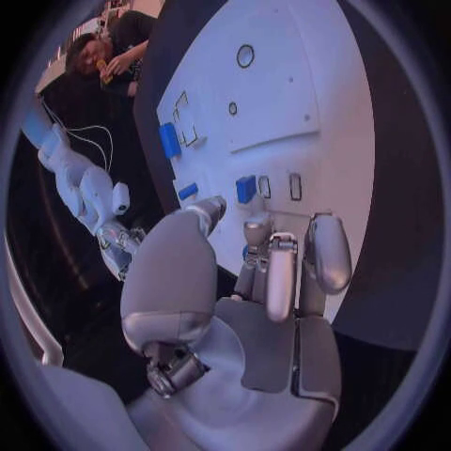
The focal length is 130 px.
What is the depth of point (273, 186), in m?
0.130
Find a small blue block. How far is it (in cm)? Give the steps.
Pixel: (168, 135)
Endpoints: (165, 124), (174, 155)
Span in the image = √((174 − 165)² + (155 − 124)²) = 32 px
Physical span ≈ 5.3 cm
Depth = focal length × physical span / span in the image = 130 × 5.3 / 32 = 21.5 cm
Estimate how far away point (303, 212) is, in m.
0.121
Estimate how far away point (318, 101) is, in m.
0.068
